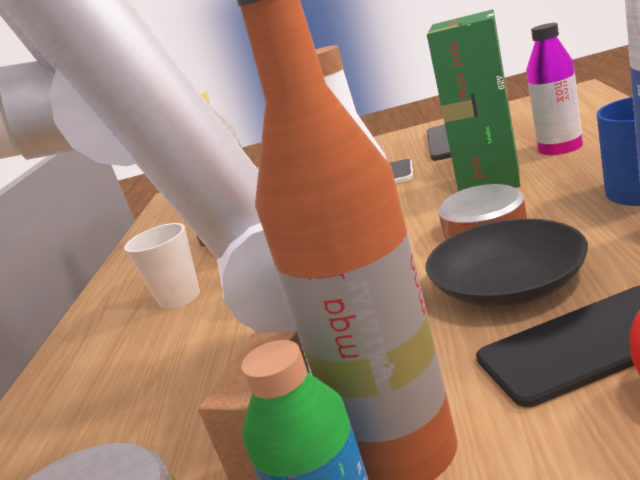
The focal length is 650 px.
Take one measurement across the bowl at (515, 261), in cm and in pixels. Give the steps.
Real size ≈ 12.9 cm
Edges: (427, 274), (586, 252)
Apparent size = √((586 − 427)² + (274 − 252)²) = 161 px
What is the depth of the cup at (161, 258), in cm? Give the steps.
Real size ≈ 9.5 cm
Edges: (151, 228), (177, 307)
Apparent size = √((177 − 151)² + (307 − 228)²) = 83 px
Depth = focal length × real size / apparent size = 650 × 9.5 / 83 = 74.4 cm
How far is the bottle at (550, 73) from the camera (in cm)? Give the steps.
Real size ≈ 15.6 cm
Edges: (544, 24), (560, 154)
Apparent size = √((560 − 544)² + (154 − 24)²) = 131 px
Depth = focal length × real size / apparent size = 650 × 15.6 / 131 = 77.4 cm
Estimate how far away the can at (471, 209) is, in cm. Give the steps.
Real size ≈ 8.3 cm
Edges: (440, 218), (523, 196)
Apparent size = √((523 − 440)² + (218 − 196)²) = 86 px
Depth = focal length × real size / apparent size = 650 × 8.3 / 86 = 62.7 cm
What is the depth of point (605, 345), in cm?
44.4
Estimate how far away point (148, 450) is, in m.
0.27
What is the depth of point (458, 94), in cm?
71.4
